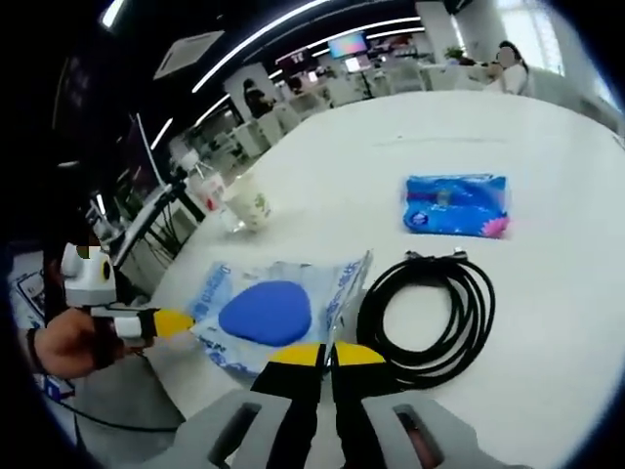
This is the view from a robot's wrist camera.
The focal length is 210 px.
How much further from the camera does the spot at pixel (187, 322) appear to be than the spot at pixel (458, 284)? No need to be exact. 3 cm.
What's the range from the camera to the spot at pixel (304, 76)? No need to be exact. 258 cm.
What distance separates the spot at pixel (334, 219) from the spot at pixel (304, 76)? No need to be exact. 356 cm.
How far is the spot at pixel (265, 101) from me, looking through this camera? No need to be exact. 263 cm.
